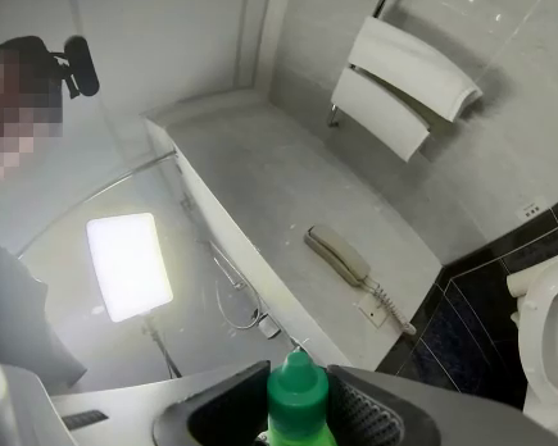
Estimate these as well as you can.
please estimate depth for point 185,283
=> About 966 mm.
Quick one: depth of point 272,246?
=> 558 mm from the camera.
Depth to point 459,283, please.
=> Its depth is about 572 mm.
